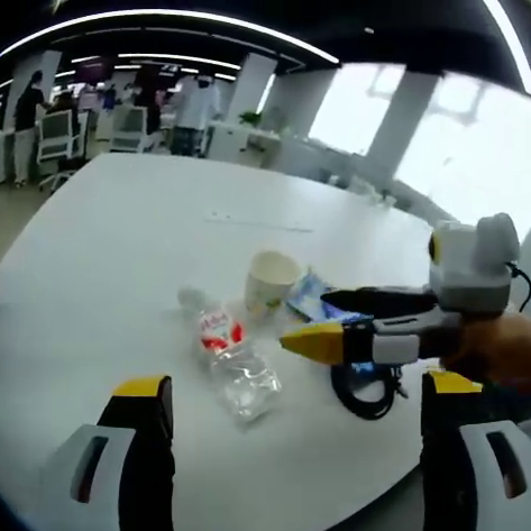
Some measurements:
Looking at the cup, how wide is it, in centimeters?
5.3
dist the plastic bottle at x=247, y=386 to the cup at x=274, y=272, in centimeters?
15.2
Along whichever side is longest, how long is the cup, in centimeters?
9.0
